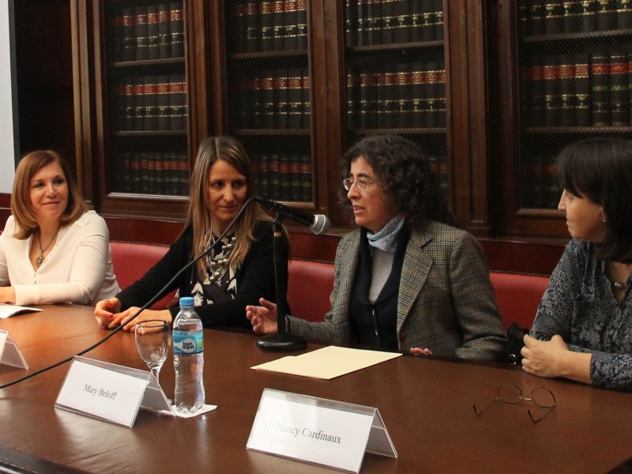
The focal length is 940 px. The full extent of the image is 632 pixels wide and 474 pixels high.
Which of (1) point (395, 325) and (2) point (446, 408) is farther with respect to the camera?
(1) point (395, 325)

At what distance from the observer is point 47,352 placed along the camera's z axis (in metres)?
2.20

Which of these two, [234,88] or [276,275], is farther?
[234,88]

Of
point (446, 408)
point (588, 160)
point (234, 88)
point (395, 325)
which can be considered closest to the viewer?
point (446, 408)

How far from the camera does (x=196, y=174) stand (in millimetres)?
2976

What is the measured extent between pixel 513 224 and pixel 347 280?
97 centimetres

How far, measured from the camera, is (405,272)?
2.48m

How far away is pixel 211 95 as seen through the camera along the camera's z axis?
13.4 ft

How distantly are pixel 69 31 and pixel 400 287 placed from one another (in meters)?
3.30

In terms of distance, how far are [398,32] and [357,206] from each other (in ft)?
3.99

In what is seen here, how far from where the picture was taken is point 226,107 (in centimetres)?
405

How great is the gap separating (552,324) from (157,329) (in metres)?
0.87

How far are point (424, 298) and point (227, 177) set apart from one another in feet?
2.63

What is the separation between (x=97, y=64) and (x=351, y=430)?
3.40 metres

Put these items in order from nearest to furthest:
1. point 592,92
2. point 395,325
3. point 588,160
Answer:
point 588,160
point 395,325
point 592,92

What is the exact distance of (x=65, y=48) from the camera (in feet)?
16.8

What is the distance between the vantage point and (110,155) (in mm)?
4479

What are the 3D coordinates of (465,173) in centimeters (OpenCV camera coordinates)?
(54, -23, 338)

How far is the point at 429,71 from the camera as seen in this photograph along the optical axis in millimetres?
3504

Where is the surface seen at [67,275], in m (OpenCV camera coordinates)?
(-0.84, 0.13, 3.16)

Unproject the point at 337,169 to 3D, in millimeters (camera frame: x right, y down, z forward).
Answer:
(86, -267, 3720)

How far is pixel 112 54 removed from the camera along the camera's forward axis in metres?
4.41
